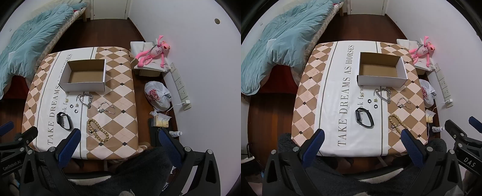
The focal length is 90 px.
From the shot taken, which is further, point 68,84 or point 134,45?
point 134,45

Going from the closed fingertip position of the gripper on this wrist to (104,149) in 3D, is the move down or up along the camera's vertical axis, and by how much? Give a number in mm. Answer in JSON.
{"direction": "down", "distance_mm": 129}

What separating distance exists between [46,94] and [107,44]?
45.94 inches

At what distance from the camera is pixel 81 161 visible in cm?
60.4

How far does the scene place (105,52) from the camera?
460mm

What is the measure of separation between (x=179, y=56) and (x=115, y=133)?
76.4 centimetres

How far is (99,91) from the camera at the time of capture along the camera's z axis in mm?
369

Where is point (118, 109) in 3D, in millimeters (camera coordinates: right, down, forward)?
(-6, 28, 350)

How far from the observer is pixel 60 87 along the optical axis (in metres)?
0.356

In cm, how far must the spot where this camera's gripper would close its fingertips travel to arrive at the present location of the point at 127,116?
21.8

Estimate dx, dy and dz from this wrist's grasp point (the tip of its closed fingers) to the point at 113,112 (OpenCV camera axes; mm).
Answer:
(-24, 1, 216)

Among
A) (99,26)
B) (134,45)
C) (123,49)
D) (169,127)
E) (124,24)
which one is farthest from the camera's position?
(124,24)

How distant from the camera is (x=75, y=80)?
375 mm

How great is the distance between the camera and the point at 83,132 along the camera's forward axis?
0.305 m

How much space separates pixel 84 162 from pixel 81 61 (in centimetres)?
72.9

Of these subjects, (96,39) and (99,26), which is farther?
(99,26)

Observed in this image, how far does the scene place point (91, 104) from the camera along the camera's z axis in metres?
0.347

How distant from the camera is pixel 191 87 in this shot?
53.4 centimetres

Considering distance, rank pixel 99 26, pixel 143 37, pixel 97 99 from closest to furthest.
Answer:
pixel 97 99, pixel 143 37, pixel 99 26

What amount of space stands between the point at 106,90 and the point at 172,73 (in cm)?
68.8

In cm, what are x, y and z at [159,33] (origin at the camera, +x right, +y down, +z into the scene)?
(44.5, -76.8, 75.7)

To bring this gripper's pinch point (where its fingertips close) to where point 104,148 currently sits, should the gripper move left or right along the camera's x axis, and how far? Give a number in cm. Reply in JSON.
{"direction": "left", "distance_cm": 5.4}

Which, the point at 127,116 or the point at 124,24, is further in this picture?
the point at 124,24

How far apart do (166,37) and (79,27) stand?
1784 mm

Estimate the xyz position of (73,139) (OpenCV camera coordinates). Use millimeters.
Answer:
(-50, 40, 87)

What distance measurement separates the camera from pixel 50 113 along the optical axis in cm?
31.1

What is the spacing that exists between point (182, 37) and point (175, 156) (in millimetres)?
839
